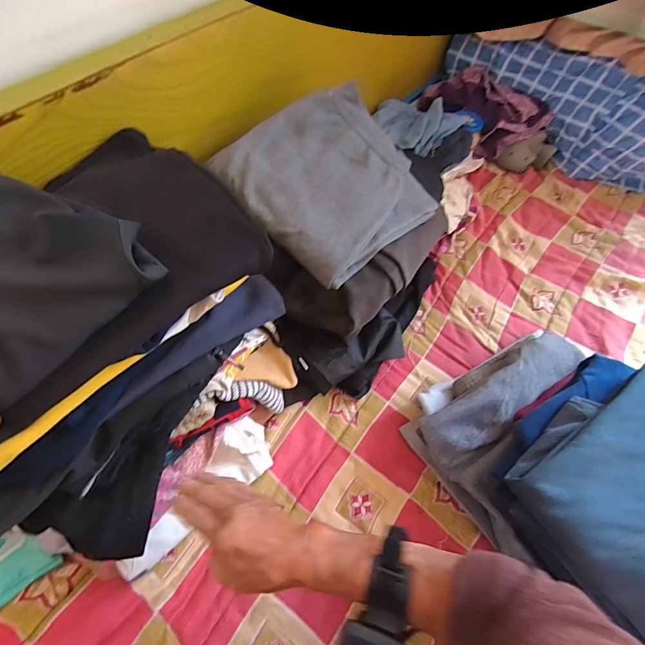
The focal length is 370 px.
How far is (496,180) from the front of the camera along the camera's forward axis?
837mm

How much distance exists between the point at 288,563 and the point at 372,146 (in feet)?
1.64

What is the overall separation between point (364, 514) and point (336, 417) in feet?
0.46

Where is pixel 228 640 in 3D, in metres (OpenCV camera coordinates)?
(-0.113, 0.383, 0.446)

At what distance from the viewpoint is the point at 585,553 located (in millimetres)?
339

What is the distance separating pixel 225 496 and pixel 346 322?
0.855 feet

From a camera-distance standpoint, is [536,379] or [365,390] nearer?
[536,379]

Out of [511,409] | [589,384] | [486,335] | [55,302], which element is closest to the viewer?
[55,302]

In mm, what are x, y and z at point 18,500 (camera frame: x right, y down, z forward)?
(-263, 154, 320)

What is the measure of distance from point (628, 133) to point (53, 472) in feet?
3.50

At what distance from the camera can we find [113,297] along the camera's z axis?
0.28m

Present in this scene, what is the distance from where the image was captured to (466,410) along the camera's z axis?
491 millimetres

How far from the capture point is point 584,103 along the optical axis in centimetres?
75.6

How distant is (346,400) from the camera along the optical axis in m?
0.60

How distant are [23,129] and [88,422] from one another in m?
0.29

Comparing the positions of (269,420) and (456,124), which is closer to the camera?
(269,420)

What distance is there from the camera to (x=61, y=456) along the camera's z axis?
32.9 centimetres

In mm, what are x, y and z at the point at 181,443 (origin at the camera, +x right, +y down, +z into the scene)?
(-179, 154, 470)

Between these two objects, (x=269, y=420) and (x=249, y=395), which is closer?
(x=249, y=395)

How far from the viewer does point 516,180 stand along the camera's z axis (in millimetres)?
829

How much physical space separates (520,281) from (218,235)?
606 mm

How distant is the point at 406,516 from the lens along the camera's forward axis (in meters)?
0.51

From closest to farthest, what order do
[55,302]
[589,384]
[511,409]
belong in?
[55,302] < [589,384] < [511,409]
